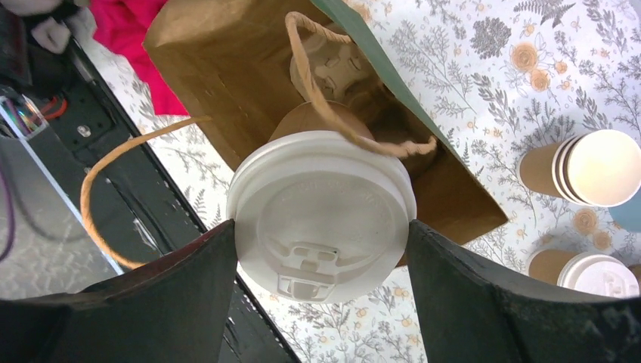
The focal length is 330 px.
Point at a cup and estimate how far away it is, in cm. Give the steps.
Position in the image: (602, 169)
Edge pixels: (601, 130), (601, 206)
Size in the image = 206 - 130 = 76 px
Physical size ≈ 8.5 cm
Distance from the camera = focal length * physical size / size in the image = 330 * 8.5 / 76 = 36.9 cm
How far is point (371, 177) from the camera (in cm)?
12.7
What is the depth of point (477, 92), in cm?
47.3
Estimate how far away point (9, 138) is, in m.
0.440
